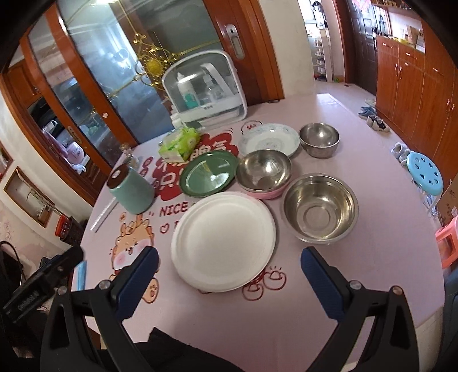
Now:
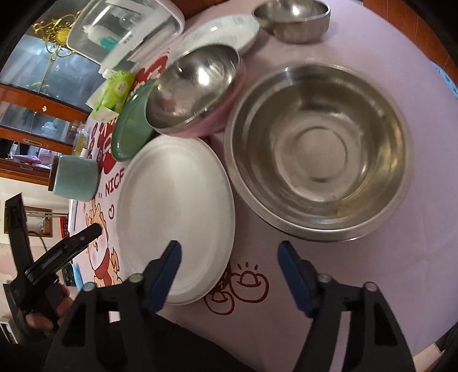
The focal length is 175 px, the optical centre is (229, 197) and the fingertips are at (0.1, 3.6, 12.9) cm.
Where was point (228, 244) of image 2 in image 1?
[267, 258]
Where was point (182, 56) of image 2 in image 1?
[260, 150]
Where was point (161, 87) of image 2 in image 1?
[245, 164]
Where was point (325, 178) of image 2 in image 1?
[318, 228]
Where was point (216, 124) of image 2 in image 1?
[271, 196]
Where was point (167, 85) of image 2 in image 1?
[248, 164]
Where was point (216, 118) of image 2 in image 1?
[274, 193]
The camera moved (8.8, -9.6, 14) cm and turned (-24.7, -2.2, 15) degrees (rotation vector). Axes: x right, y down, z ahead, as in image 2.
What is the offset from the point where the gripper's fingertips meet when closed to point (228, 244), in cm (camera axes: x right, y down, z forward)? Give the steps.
Same point in image 1: (267, 258)
Lens distortion: small
With the camera's turn undone = (267, 258) rotated by (24.7, 2.2, -15) degrees = (277, 169)
Disparity in y = 169 - 244 = -75 px
Pixels from centre = 169 - 197 = -28 px
Depth = (focal length * move down - pixels from centre * move ahead) / disparity = (175 * (-9.6) - (-28) * 14) / (-75) = (-1680 - (-392)) / (-75) = -1288 / (-75) = 17.2 cm
Right of the camera ≈ -0.1 cm
Down from the camera ≈ 4.8 cm
Offset = (right, down, depth) - fingertips = (-0.1, 4.8, 17.2) - (0.1, 3.6, 12.9) = (-0.2, 1.2, 4.3) cm
Between the fingers? no
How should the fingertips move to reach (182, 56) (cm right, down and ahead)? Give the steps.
Same point in image 1: (260, 150)
Lens distortion: too large to triangulate
Depth ≈ 16.2 cm
Right of the camera ≈ -5.9 cm
Down from the camera ≈ -17.7 cm
Offset = (right, down, depth) - fingertips = (-5.9, -17.7, 16.2) - (0.1, 3.6, 12.9) = (-6.0, -21.3, 3.3) cm
Between the fingers? no
